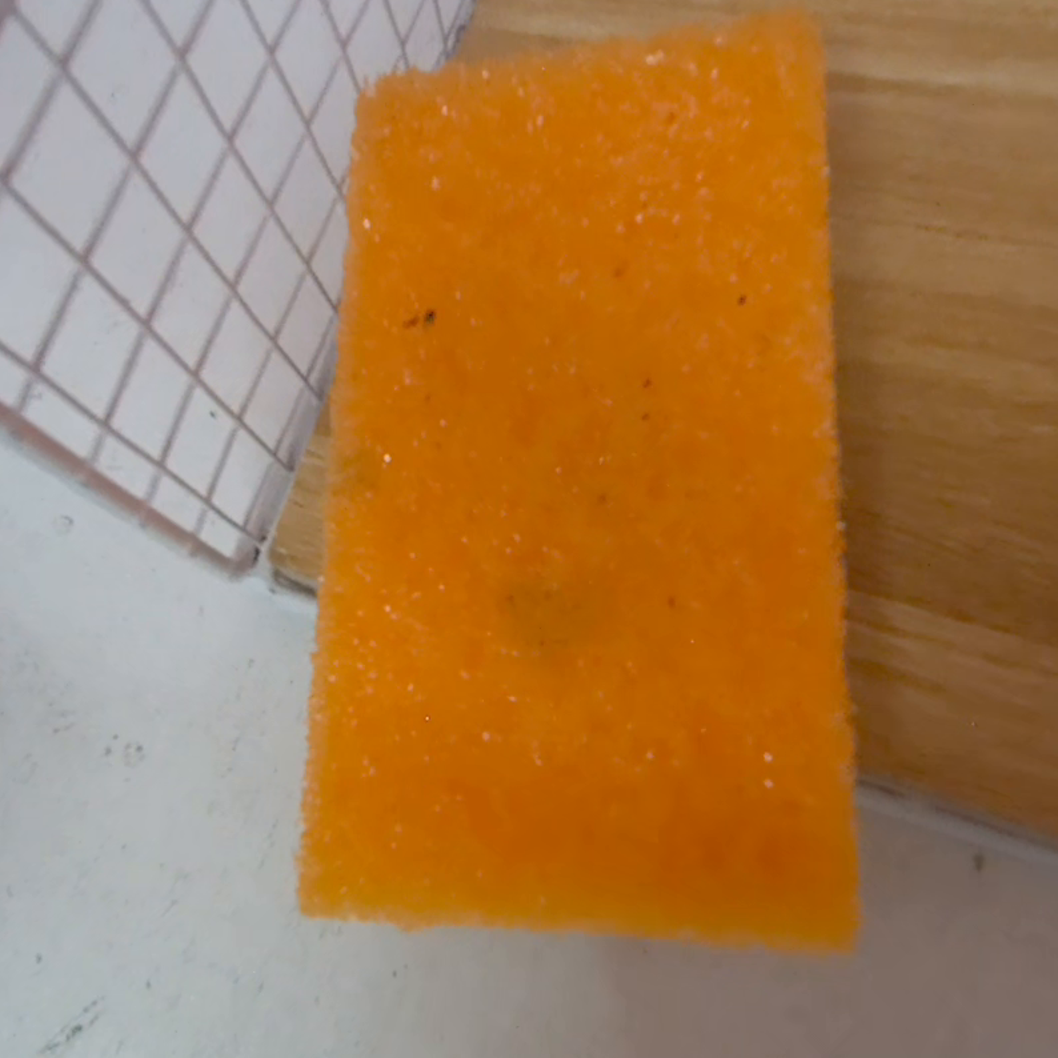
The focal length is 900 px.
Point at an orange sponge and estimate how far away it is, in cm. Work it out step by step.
Position in the image: (582, 729)
Endpoints: (548, 54), (580, 926)
Span in the image = sqrt((580 - 548)**2 + (926 - 54)**2) = 873 px
Real span ~ 11.3 cm
Distance from the camera = focal length * real span / span in the image = 900 * 11.3 / 873 = 11.6 cm
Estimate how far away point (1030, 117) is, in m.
0.132
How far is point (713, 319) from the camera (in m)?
0.116
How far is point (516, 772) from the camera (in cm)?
11.0
